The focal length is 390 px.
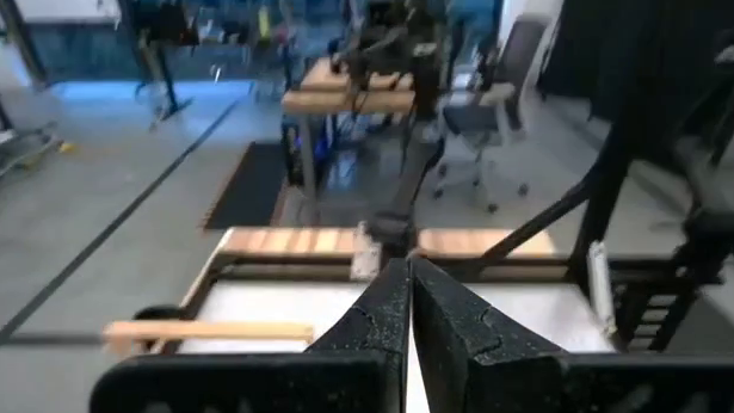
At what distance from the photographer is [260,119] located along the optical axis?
3.95m

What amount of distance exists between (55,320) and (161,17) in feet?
10.41

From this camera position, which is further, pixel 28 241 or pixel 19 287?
pixel 28 241

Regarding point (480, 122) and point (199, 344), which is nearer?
point (199, 344)

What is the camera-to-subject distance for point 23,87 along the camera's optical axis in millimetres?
4251

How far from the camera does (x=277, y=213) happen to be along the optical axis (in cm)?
246.5

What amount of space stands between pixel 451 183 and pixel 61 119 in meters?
4.12

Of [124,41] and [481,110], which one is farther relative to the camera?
[124,41]

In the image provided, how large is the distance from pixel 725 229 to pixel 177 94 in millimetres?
4745

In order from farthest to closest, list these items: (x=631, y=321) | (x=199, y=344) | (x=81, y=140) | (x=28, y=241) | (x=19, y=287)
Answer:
(x=81, y=140) > (x=28, y=241) > (x=19, y=287) > (x=631, y=321) > (x=199, y=344)

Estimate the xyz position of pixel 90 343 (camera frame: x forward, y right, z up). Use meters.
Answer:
(1.631, -1.171, -0.578)

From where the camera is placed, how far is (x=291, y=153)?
257.6cm

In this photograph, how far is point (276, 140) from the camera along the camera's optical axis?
348.8 centimetres

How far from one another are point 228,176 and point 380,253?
2384 mm

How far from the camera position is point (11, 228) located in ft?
7.76

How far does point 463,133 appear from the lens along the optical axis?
8.019 feet

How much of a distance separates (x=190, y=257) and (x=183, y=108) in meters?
2.80

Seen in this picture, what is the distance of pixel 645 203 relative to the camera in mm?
2445

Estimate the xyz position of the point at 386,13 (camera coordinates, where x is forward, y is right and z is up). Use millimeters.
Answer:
(585, 29, 292)

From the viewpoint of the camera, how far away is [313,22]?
12.228ft

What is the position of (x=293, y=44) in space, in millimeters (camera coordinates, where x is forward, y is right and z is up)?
(3852, -736, 1607)

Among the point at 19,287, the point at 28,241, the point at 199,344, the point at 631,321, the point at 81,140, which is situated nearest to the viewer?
the point at 199,344

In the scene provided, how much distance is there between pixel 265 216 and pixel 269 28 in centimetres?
230.2
